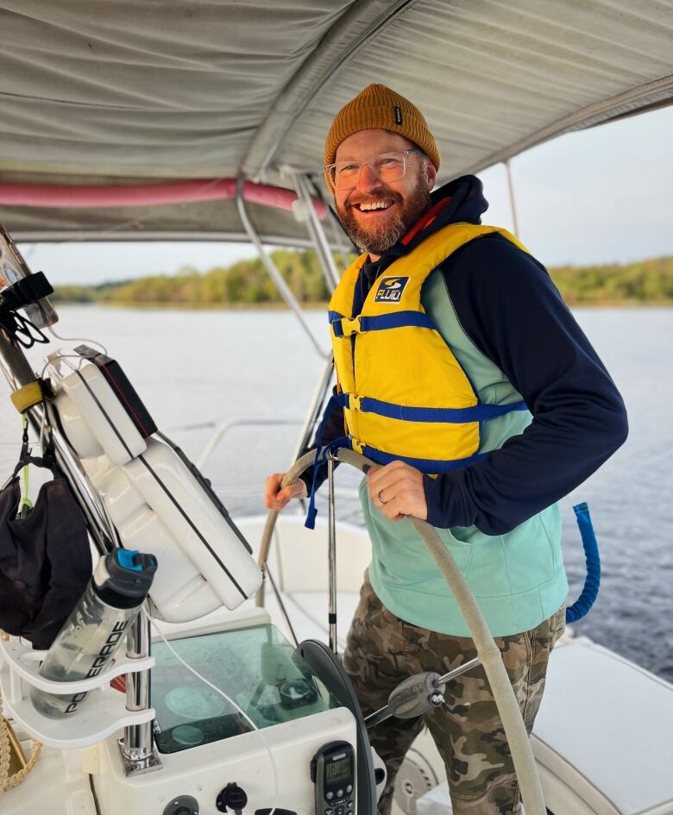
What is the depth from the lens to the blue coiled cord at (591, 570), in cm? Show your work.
Opposite edges: (584, 502), (575, 622)
Physical size across the line of sight ~ 23.9 cm
Size in pixels = sqrt((584 - 575)**2 + (622 - 502)**2) = 120 px
Focal length ~ 730 px
Depth = focal length * physical size / size in pixels = 730 * 23.9 / 120 = 145.4 cm
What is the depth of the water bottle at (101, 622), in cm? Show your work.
Opposite edges: (138, 551), (45, 715)
Physical size across the line of sight ~ 23.9 cm
Size in pixels = sqrt((138 - 45)**2 + (715 - 551)**2) = 189 px
Depth = focal length * physical size / size in pixels = 730 * 23.9 / 189 = 92.3 cm
